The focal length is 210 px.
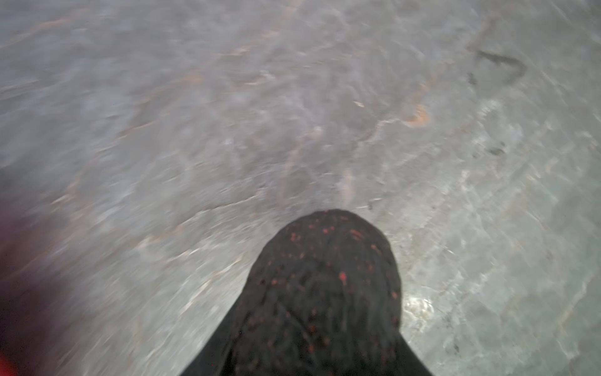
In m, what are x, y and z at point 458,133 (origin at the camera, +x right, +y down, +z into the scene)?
(0.122, -0.034, 0.166)

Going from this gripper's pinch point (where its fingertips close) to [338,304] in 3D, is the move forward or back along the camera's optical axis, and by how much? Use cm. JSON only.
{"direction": "back", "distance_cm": 4.3}

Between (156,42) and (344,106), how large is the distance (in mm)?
158

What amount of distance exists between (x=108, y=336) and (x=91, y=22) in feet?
0.742

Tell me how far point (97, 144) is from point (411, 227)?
0.813 ft

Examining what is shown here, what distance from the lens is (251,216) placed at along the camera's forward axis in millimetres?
159

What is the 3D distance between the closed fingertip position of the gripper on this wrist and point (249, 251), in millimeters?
74

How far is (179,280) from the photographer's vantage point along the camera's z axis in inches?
6.09

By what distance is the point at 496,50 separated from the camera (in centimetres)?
17.3

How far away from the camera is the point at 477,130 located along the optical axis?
16.7cm

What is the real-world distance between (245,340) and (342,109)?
15.2 centimetres

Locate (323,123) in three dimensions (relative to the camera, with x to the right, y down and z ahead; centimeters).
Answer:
(1.6, -4.2, 16.5)

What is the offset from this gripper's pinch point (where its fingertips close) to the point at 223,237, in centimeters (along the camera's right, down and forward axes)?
(-5.9, -1.1, 6.3)

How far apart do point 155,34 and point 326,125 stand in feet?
0.504

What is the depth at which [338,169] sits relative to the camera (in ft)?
0.533

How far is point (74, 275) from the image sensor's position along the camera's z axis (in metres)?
0.154

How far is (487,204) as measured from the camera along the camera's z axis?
16.2cm

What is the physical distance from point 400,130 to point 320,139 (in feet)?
0.208

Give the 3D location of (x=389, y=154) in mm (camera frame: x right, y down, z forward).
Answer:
(67, -19, 164)

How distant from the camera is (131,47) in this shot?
0.168 meters

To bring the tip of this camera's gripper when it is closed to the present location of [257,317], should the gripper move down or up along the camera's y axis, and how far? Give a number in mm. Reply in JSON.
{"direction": "up", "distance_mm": 19}

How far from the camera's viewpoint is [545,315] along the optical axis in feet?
0.515
